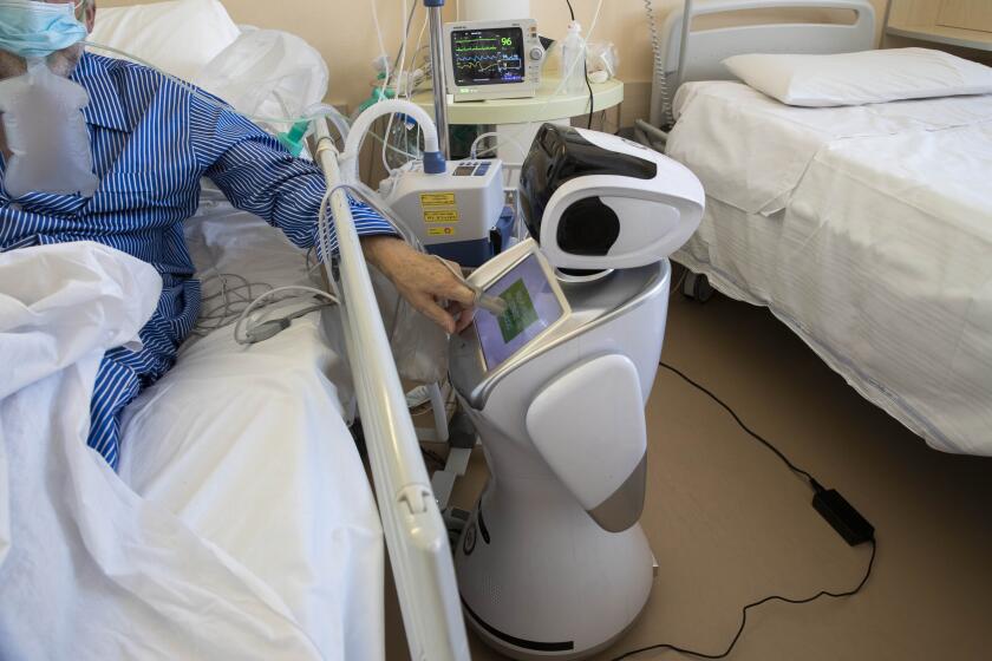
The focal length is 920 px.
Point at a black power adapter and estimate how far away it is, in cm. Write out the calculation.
Position in the image: (842, 516)
Endpoints: (811, 482), (869, 541)
Apparent size = sqrt((869 - 811)**2 + (541 - 482)**2) = 83 px
Actual size ~ 20.2 cm
Distance from the camera = focal length * actual size / apparent size = 920 * 20.2 / 83 = 223.9 cm
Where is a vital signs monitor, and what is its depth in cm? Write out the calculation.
Position in the image: (493, 59)
Endpoints: (445, 61), (543, 58)
Apparent size = sqrt((543 - 445)**2 + (61 - 58)**2) = 98 px
Actual size ~ 26.2 cm
Distance from the camera = focal length * actual size / apparent size = 920 * 26.2 / 98 = 246.0 cm
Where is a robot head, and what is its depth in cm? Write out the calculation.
Position in the image: (605, 200)
Endpoints: (520, 181), (699, 221)
Apparent size = sqrt((699 - 520)**2 + (221 - 181)**2) = 183 px
Actual size ~ 31.3 cm
Distance from the camera = focal length * actual size / apparent size = 920 * 31.3 / 183 = 157.4 cm
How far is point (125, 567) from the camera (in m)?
1.217
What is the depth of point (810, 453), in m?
2.484
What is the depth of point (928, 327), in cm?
200.2
